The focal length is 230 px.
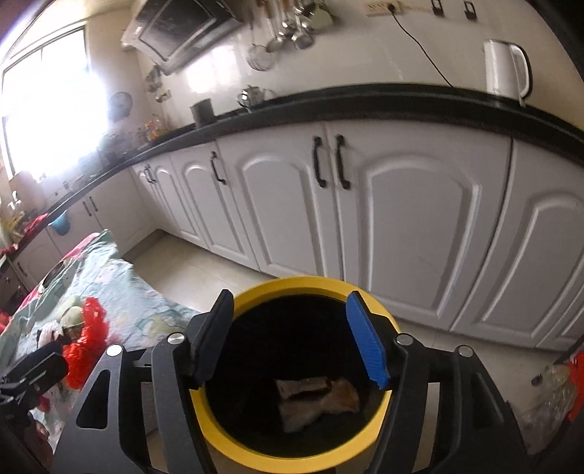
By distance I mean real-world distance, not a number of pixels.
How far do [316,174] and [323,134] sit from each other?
0.098 metres

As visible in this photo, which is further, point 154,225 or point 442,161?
point 154,225

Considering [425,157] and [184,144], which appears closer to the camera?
[425,157]

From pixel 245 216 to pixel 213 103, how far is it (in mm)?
1025

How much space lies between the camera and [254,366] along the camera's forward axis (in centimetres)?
35.8

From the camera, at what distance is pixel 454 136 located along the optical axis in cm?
29.0

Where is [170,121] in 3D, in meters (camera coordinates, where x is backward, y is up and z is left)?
(-1.648, 1.085, 1.104)

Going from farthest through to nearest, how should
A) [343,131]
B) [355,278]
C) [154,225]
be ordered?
[154,225] > [355,278] > [343,131]

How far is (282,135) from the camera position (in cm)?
51.2

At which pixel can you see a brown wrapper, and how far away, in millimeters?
[318,397], 354 millimeters

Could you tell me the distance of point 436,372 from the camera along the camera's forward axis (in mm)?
60

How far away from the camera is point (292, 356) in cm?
40.8

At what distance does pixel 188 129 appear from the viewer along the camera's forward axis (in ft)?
3.804

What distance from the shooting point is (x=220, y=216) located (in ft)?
2.988

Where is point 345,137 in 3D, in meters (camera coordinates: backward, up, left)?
(-0.426, 0.214, -0.115)

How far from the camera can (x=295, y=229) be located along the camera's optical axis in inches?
27.27

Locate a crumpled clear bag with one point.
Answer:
(548,394)

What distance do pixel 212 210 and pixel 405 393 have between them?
965 millimetres

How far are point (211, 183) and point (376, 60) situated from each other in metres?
0.852
